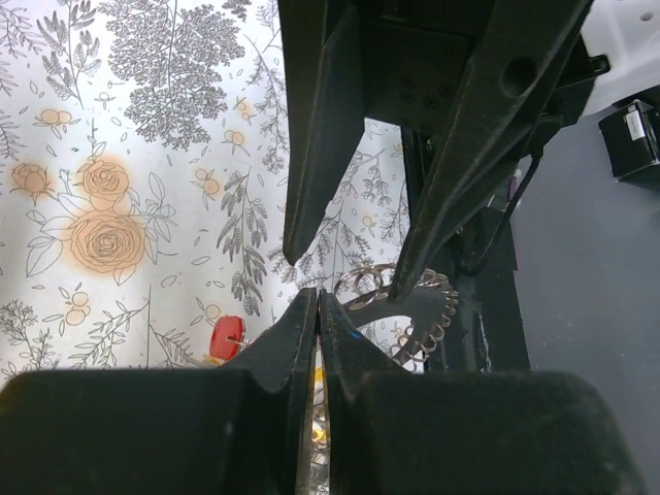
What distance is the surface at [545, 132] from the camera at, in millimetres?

295 millimetres

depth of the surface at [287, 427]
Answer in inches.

2.0 inches

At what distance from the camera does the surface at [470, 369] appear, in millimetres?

342 millimetres

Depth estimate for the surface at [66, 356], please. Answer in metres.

0.219 metres

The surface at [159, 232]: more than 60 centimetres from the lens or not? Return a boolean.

False

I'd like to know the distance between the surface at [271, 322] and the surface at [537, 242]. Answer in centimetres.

31.7 centimetres

